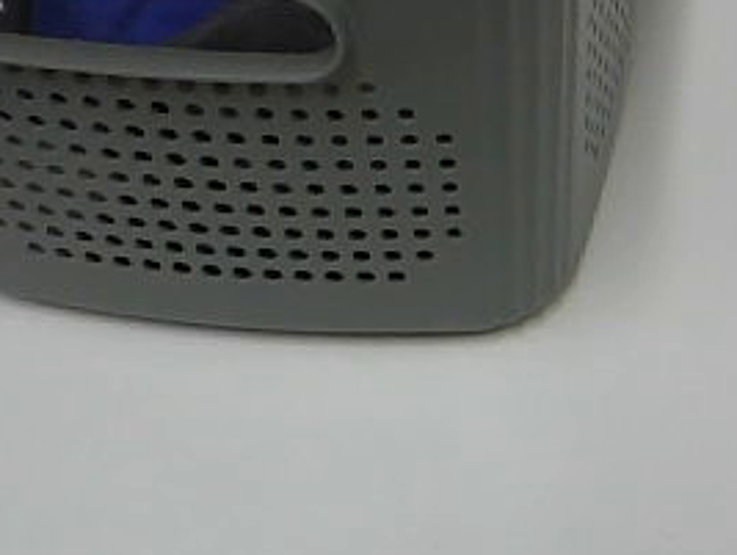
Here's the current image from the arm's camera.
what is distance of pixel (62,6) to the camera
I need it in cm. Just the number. 48.6
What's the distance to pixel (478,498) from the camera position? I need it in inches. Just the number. 16.4
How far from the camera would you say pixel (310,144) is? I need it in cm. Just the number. 39.5
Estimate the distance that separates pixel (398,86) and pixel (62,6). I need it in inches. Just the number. 6.4
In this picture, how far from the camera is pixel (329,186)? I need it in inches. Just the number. 16.0
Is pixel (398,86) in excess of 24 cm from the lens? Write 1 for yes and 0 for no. 1
